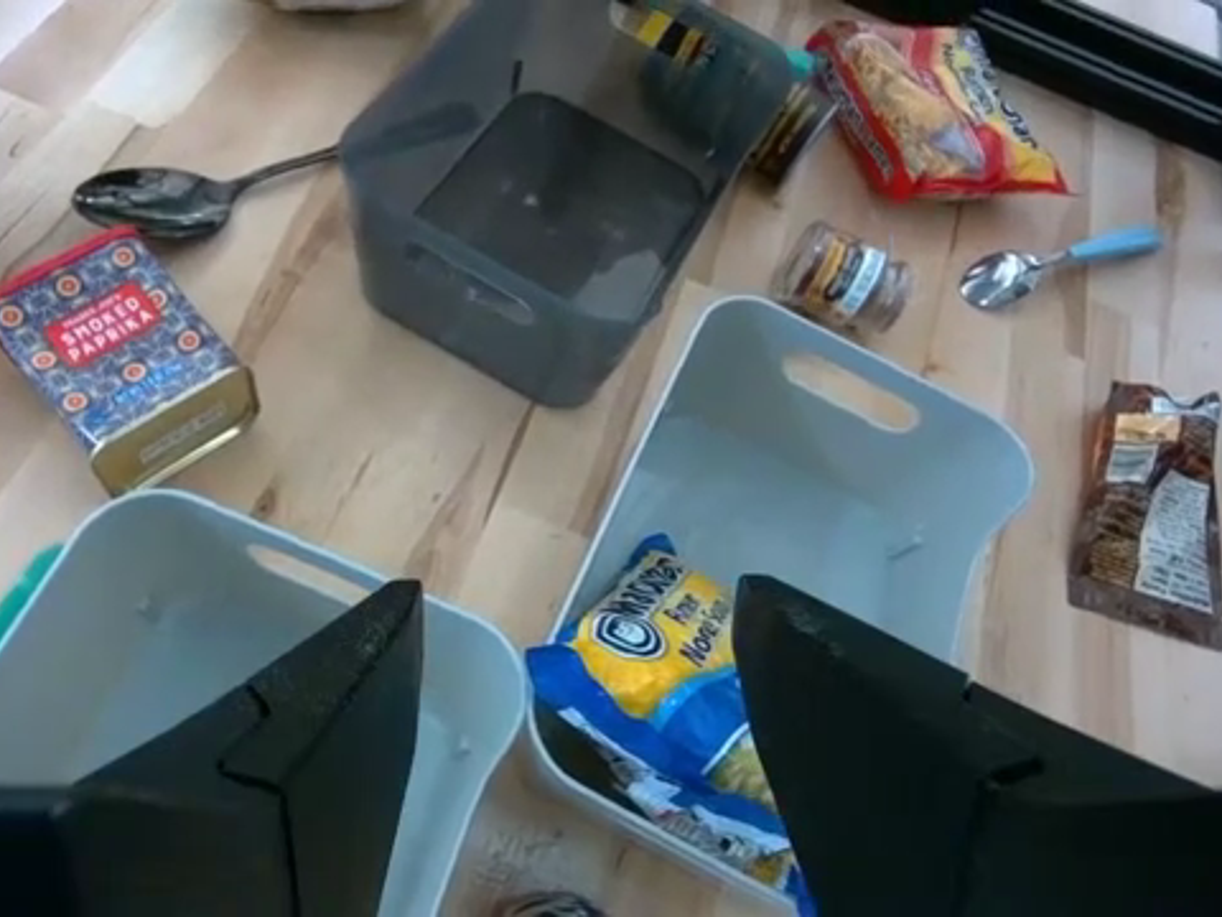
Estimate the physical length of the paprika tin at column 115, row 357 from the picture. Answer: Somewhere around 3.6 in.
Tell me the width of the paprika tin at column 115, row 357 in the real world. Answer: 2.4 in or so.
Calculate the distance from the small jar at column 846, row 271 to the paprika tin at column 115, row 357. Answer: Just about 12.7 in.
